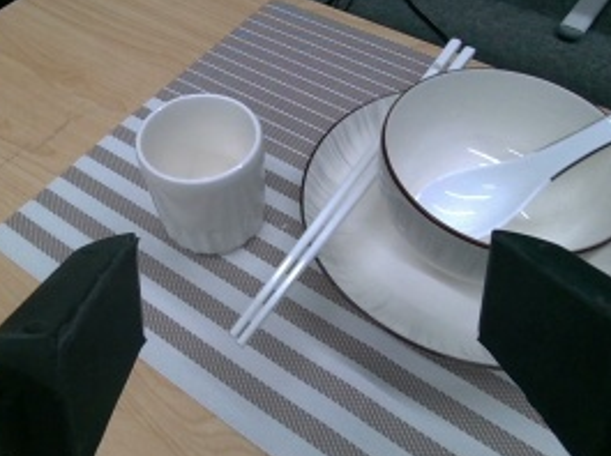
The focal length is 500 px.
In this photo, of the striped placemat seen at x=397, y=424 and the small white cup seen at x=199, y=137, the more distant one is the small white cup.
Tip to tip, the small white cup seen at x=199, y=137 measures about 84 mm.
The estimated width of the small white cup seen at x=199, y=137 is 60 mm.
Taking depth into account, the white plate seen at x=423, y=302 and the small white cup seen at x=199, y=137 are 150 mm apart.
